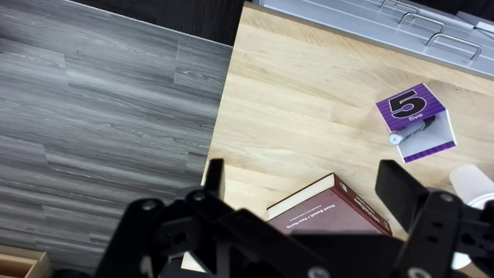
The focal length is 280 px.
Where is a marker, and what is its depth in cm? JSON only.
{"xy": [402, 134], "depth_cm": 42.0}
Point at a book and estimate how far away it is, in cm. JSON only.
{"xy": [325, 207], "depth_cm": 61.8}
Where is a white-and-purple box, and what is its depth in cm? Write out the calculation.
Pixel: (412, 105)
Opposite edges: (404, 90), (432, 154)
Size in pixels = sqrt((432 - 404)^2 + (154 - 90)^2) = 70 px
Actual size ≈ 11.3 cm
Distance = focal length * actual size / size in pixels = 280 * 11.3 / 70 = 45.2 cm
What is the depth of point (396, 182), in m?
0.140
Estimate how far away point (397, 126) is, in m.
0.436
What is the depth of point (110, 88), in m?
1.495
